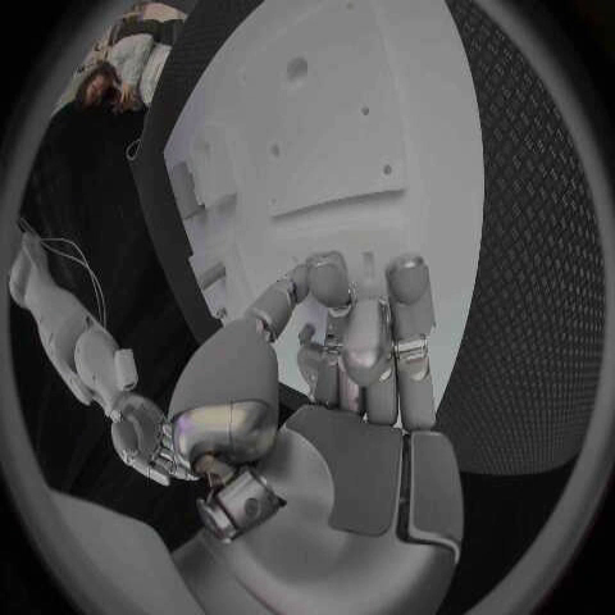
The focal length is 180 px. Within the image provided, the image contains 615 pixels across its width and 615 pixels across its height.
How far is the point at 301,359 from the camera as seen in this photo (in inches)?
8.70

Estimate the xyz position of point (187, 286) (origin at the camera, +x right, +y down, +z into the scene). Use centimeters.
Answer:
(-32.3, -4.4, 39.5)

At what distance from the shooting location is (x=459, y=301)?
0.10 m

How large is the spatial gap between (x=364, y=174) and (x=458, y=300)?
0.10m

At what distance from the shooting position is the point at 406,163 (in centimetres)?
8.6

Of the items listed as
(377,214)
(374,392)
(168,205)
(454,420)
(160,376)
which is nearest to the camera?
(374,392)

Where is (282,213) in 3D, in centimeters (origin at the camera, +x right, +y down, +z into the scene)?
(-2.3, -6.3, 13.8)

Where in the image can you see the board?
(386, 117)

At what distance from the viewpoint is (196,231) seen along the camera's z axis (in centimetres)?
23.6

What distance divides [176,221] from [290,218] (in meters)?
0.28

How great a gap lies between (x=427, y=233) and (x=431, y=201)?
18mm

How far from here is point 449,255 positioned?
9.6cm

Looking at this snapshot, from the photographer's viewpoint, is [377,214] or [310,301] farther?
[310,301]

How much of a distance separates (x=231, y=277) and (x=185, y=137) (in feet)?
0.56

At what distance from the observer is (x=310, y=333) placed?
192 mm

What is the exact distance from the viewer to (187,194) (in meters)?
0.17

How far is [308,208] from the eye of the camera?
5.24 inches

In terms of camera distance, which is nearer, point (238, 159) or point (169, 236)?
point (238, 159)
